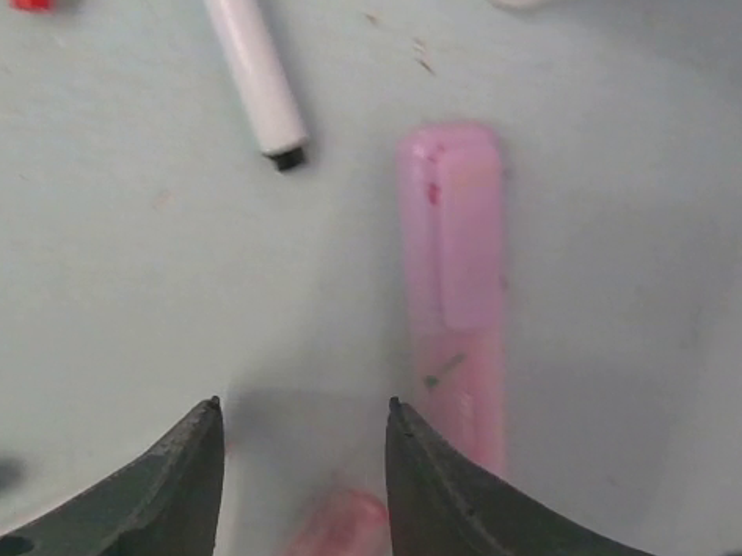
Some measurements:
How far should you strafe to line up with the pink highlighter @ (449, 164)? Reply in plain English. The lateral offset of the pink highlighter @ (449, 164) from the gripper fingertips is 3.1 cm to the right.
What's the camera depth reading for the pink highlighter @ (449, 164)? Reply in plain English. The pink highlighter @ (449, 164) appears at a camera distance of 14.1 cm.
